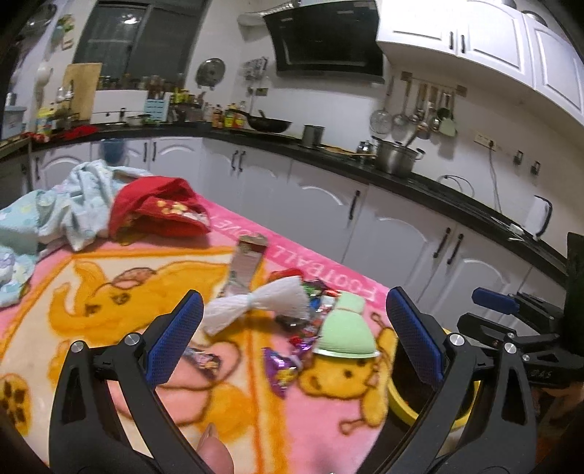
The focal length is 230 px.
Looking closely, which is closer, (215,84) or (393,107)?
(393,107)

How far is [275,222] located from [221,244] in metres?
0.749

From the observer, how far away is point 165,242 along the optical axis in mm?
413

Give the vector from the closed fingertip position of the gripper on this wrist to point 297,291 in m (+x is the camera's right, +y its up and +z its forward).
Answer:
(0.007, -0.037, 0.132)

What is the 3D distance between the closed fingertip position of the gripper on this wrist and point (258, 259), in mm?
154

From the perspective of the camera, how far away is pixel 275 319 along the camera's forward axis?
311 millimetres

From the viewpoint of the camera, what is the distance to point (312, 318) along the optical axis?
282 millimetres

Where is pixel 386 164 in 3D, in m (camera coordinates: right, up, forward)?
(0.488, 0.346, 1.056)

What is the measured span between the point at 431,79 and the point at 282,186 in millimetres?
1161

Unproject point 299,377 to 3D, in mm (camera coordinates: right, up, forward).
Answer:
(9, -174, 228)

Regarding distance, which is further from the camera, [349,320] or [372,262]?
[372,262]

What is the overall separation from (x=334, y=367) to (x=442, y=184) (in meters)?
1.204

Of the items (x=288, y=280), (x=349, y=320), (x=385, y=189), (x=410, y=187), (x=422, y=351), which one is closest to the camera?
(x=422, y=351)

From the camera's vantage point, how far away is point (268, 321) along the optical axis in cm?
30.4

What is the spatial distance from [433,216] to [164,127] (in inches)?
66.29

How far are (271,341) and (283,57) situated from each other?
73.81 inches

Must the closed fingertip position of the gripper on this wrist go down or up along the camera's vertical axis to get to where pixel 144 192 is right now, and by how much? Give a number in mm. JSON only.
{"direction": "up", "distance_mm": 112}

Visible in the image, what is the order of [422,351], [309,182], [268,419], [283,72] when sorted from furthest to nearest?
[283,72] → [309,182] → [268,419] → [422,351]

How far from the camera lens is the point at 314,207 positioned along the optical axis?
1032mm

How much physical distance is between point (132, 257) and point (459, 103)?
1.613 meters

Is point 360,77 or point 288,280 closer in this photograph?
point 288,280

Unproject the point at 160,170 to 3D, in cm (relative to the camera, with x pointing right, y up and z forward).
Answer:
(-87.8, 40.8, 127.9)

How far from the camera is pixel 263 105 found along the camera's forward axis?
176.0 centimetres

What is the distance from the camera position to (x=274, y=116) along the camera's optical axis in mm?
1704

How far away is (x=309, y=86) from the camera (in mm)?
1465

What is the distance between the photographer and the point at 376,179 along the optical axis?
0.814m

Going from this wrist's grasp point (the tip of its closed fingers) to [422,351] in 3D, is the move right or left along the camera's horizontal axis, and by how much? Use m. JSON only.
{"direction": "right", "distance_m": 0.052}
